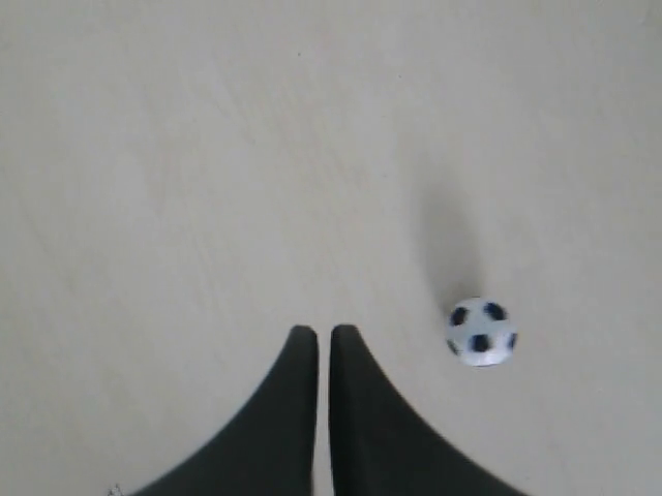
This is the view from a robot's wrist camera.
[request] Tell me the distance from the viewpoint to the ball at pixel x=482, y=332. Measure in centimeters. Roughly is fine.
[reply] 27 cm.
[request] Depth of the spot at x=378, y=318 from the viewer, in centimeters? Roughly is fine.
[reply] 28 cm.
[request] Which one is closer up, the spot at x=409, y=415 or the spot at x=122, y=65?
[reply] The spot at x=409, y=415.
